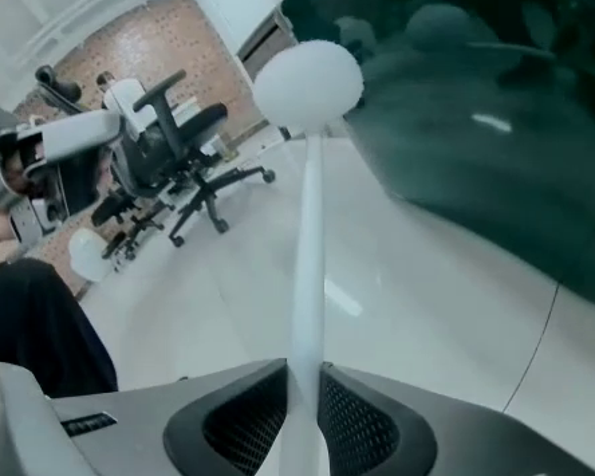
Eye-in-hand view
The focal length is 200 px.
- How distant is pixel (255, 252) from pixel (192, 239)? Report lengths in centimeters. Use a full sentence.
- Measured point to point, pixel (192, 239) and pixel (255, 252) are 73 centimeters apart.
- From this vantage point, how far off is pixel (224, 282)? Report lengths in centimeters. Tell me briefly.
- Pixel (224, 282) lies at roughly 90 centimeters from the camera.
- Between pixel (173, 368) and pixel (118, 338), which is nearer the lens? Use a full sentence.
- In this photo, of pixel (118, 338) and pixel (173, 368), the one closer to the camera is pixel (173, 368).
